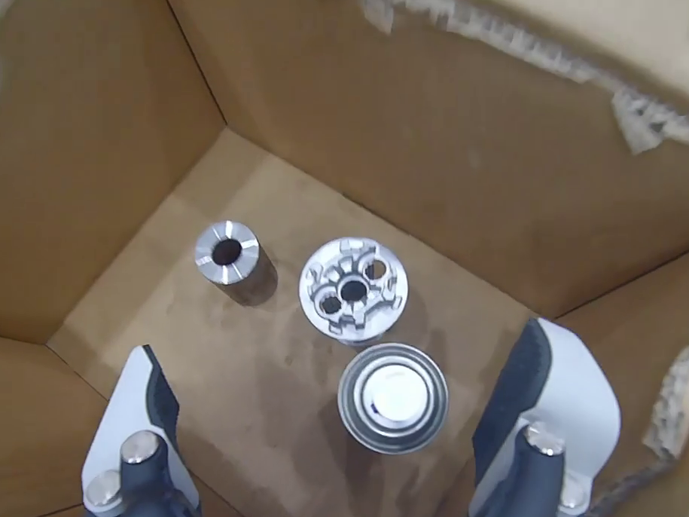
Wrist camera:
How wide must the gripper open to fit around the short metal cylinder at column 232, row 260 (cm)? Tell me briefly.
About 3.5 centimetres.

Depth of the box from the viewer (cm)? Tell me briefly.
It's 11.7 centimetres away.

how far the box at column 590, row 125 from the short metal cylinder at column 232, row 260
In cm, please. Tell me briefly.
Best guess: 18.8 centimetres.

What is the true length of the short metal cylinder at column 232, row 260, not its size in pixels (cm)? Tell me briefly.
Roughly 5.9 centimetres at its longest.

